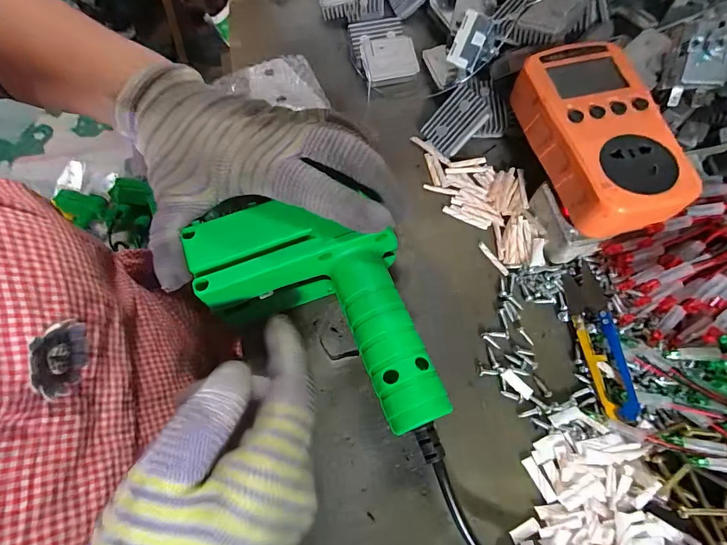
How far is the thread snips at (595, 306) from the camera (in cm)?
23.1
